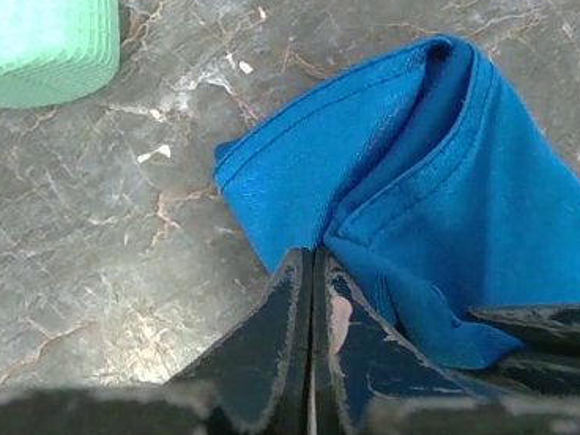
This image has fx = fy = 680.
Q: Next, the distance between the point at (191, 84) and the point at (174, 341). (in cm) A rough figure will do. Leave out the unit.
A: 7
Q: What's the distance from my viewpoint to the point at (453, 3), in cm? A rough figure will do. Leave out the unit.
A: 19
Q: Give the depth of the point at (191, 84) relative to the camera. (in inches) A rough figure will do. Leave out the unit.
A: 7
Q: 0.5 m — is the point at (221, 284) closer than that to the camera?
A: Yes.
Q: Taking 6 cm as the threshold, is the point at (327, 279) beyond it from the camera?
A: Yes.
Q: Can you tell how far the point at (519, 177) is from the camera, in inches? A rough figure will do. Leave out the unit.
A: 7
